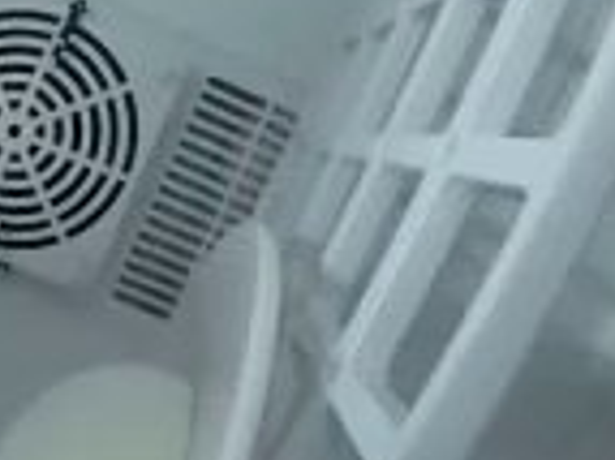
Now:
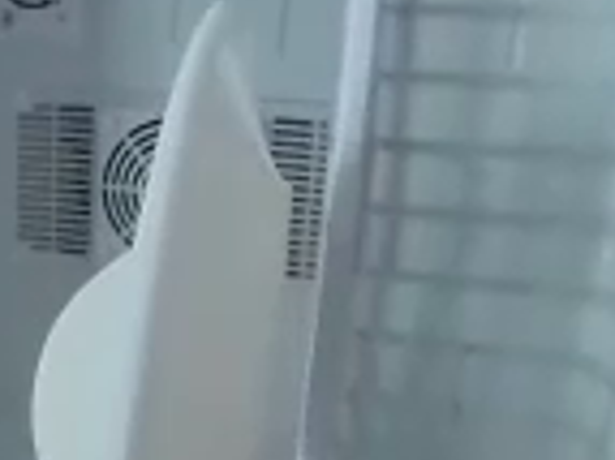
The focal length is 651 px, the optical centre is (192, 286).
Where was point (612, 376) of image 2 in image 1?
out of view
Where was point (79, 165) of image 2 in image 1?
out of view
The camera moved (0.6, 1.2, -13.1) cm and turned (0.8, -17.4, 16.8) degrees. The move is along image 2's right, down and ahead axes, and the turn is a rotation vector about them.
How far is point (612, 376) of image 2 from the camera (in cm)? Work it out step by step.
Match in image 1: out of view, so can't triangulate
Depth by eye ≈ 31.3 cm
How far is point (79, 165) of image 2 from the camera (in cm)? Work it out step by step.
Match in image 1: out of view, so can't triangulate
Depth by eye ≈ 36.6 cm
